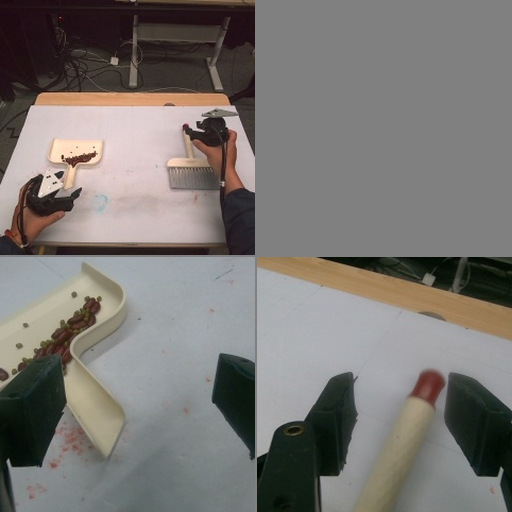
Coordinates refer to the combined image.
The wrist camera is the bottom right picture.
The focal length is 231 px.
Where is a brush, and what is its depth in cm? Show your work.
Pixel: (398, 443)
Endpoints: (388, 437), (418, 451)
Apparent span = √((418 - 388)² + (451 - 437)²) = 33 px
Real span ≈ 2.3 cm
Distance = focal length · real span / apparent span = 231 · 2.3 / 33 = 16.1 cm
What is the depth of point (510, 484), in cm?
7.0
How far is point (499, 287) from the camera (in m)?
1.532
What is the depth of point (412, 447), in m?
0.163
